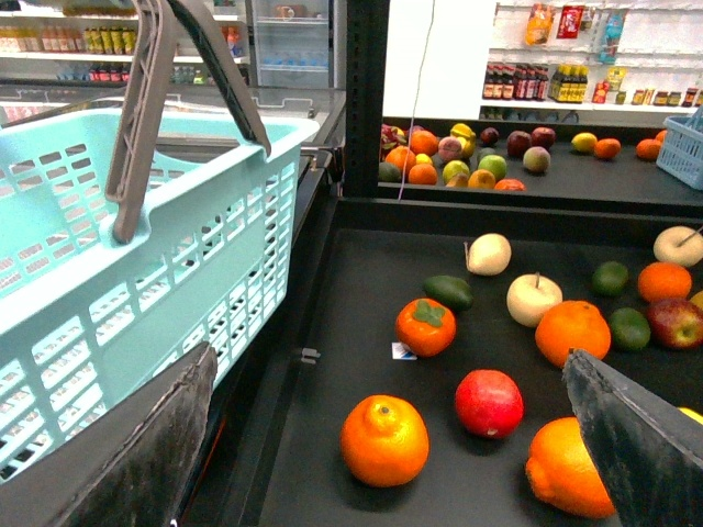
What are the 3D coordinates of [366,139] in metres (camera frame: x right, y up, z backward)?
(0.034, 0.277, -0.950)

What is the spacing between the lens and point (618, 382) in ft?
0.278

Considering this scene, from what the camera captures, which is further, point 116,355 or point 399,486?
point 399,486

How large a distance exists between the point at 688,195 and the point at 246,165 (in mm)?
1384

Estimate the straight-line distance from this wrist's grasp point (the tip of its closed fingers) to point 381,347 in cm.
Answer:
57.4

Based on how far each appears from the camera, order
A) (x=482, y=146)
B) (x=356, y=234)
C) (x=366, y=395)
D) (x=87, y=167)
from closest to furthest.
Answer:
1. (x=87, y=167)
2. (x=366, y=395)
3. (x=356, y=234)
4. (x=482, y=146)

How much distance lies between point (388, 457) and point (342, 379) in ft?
0.571

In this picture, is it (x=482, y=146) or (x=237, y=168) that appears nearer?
(x=237, y=168)

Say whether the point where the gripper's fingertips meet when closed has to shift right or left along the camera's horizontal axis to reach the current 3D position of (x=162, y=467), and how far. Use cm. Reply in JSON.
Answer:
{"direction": "left", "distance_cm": 4.3}

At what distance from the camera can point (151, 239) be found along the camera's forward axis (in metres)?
0.236

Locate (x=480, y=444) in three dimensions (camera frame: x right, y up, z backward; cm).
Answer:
(15.5, -21.0, -51.9)

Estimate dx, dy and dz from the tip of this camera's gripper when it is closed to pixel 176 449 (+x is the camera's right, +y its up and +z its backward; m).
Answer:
(-0.042, -0.013, 0.019)

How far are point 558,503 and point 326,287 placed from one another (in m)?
0.480

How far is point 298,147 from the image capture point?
0.388 meters

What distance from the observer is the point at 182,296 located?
0.957 feet

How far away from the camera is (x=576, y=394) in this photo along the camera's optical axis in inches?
3.80

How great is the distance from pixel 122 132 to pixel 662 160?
1.656 m

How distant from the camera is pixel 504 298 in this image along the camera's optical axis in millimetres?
780

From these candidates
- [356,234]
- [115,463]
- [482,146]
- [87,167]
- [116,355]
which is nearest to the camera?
[115,463]

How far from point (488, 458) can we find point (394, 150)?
928 mm

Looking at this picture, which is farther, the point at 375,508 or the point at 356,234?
the point at 356,234

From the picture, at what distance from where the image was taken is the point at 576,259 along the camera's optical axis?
2.956 feet

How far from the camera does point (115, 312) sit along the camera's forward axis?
9.11 inches

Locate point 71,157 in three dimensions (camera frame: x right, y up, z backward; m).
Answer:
(-0.268, 0.106, -0.418)

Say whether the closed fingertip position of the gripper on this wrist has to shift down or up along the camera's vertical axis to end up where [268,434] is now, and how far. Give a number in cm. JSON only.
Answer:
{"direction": "down", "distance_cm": 14.9}

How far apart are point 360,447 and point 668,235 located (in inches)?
31.09

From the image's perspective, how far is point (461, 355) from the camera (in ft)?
2.141
